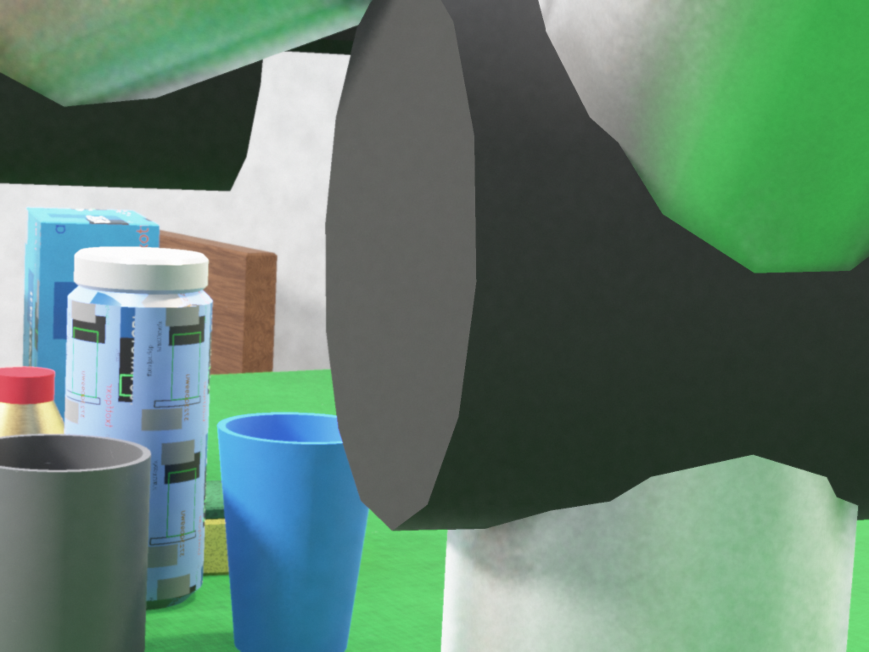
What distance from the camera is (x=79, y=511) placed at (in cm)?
65.9

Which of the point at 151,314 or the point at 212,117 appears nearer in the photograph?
the point at 212,117

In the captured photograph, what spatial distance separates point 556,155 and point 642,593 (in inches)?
3.08

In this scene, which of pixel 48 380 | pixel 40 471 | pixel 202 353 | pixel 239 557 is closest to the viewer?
pixel 40 471

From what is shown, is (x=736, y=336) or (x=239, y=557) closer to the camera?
(x=736, y=336)

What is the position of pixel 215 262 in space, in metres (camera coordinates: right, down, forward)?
(-0.360, -0.104, 2.896)

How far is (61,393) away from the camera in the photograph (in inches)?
35.43

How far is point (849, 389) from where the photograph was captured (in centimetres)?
29.2

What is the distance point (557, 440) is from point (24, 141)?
17.6 cm

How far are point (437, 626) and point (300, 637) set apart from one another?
8.1cm

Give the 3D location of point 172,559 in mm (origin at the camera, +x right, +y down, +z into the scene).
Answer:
(-113, 101, 762)

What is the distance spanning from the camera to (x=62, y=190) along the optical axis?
3.389 m

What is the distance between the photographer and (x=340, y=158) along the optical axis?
0.349 m

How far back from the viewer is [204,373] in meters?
0.767

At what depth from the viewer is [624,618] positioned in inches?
11.81

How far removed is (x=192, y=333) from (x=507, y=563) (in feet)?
1.510

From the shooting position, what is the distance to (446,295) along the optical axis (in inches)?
11.04
